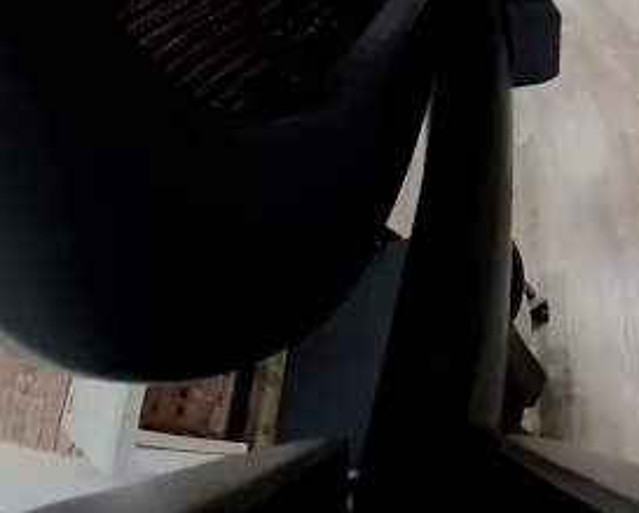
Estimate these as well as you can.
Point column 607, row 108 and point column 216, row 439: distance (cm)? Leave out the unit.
221.7
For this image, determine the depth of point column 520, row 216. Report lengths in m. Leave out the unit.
1.109
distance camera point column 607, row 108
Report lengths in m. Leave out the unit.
1.022
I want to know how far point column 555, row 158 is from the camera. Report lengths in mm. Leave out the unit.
1103
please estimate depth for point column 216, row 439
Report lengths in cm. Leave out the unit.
156.6
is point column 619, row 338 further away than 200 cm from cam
no
